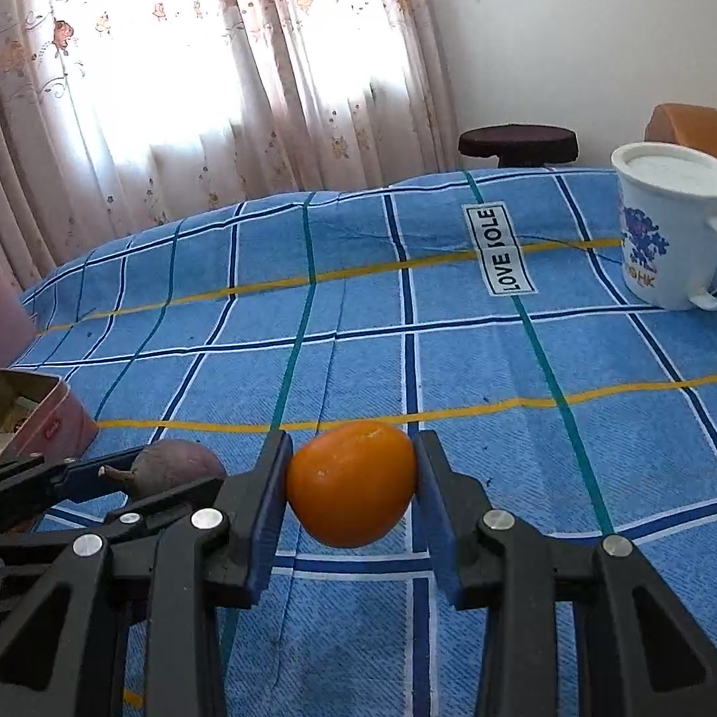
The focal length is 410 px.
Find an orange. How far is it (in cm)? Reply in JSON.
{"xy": [352, 484], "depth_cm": 9.8}
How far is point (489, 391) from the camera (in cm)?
20.1
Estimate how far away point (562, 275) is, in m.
0.275
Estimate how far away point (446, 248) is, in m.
0.312
